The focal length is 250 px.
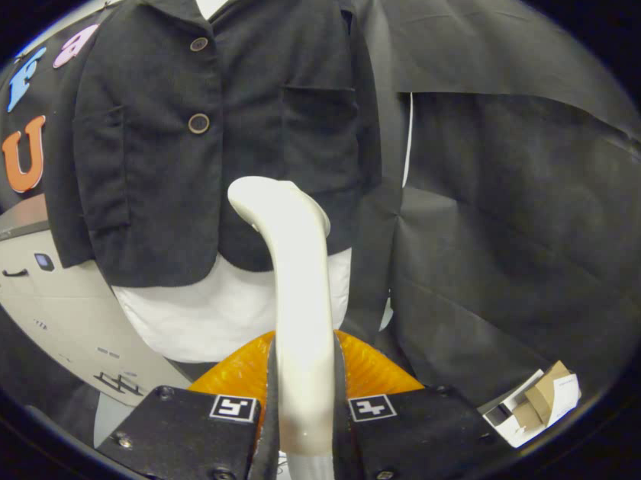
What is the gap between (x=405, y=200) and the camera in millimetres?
898

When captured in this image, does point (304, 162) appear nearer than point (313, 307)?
No

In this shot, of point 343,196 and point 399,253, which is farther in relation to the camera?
point 399,253

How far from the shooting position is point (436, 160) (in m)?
0.72

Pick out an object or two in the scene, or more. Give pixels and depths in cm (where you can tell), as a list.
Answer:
- black jacket (218, 125): 21.2 cm
- small cardboard box (539, 403)
- garment steamer (294, 277): 13.0 cm
- white garment (210, 315): 30.3 cm
- grey-white cabinet (58, 301)

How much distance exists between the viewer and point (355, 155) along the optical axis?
0.29 metres

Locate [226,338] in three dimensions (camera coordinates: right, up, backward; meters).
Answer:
(-0.143, -0.175, -0.329)

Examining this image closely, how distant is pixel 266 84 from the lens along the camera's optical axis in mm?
211

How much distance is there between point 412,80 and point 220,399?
3.022 feet

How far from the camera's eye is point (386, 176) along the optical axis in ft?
2.79

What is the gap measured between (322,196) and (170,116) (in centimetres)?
20.2

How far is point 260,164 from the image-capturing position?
240 mm

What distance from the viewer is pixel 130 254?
0.22 m

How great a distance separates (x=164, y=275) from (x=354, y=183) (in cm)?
27.2

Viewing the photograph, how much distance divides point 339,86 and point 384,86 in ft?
2.25

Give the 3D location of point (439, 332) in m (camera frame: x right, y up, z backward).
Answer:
(0.501, -0.446, -0.875)

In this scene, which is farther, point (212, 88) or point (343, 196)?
point (343, 196)

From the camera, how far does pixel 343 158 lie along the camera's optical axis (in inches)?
10.83
